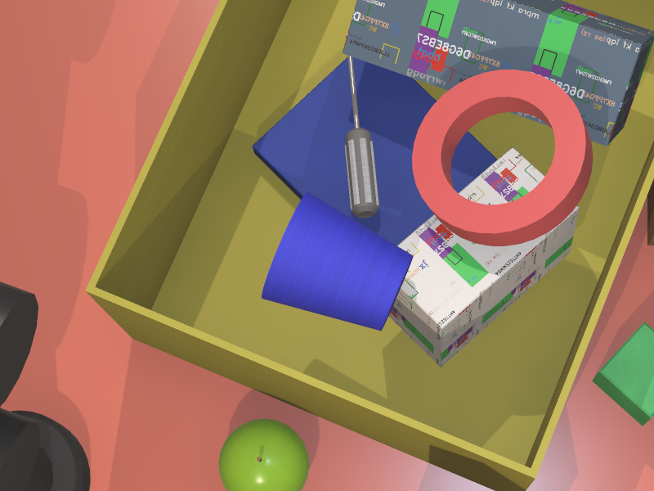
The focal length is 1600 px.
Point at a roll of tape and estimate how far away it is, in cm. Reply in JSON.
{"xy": [532, 205], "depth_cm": 101.8}
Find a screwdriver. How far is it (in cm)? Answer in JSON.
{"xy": [360, 162], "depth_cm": 114.0}
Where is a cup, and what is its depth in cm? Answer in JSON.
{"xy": [336, 267], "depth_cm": 99.2}
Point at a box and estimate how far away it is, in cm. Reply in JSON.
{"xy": [472, 273], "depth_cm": 104.6}
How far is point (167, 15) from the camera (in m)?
1.22
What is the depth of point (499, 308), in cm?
109.9
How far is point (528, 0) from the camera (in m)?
1.09
